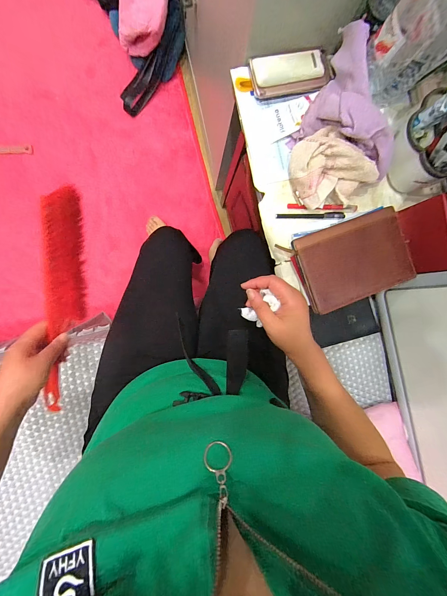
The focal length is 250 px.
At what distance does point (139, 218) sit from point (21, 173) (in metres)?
0.465

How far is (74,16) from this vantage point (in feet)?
3.365

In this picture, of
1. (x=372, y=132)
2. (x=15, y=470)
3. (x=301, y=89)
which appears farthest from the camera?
(x=15, y=470)

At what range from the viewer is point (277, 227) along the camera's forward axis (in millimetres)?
496

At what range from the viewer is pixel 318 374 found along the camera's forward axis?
1.154 feet

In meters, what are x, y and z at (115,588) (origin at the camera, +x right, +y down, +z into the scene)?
(-0.061, 0.165, 0.142)

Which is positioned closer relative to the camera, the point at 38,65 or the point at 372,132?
the point at 372,132

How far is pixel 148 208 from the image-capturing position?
1035 millimetres

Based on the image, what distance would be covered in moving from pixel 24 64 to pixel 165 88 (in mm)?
565

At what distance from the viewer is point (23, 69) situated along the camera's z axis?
3.295 ft

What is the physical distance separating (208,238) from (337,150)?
695mm

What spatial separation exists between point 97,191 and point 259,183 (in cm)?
79.2

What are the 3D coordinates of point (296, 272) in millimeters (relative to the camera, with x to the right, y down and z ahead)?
(142, -49, 485)

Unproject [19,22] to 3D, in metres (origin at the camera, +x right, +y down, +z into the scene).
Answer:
(-0.844, -1.141, 1.037)

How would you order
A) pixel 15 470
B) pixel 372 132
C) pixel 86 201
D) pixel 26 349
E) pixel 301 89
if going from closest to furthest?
1. pixel 26 349
2. pixel 372 132
3. pixel 301 89
4. pixel 15 470
5. pixel 86 201

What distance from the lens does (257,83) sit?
0.451m

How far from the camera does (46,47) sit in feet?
3.327

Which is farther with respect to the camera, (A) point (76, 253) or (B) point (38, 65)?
(B) point (38, 65)

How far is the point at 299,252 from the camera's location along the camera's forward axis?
0.463 meters

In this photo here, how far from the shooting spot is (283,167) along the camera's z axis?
0.490 metres

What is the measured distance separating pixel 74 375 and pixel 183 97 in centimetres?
113.0

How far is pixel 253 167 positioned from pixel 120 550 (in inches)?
21.40

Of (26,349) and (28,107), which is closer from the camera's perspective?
(26,349)
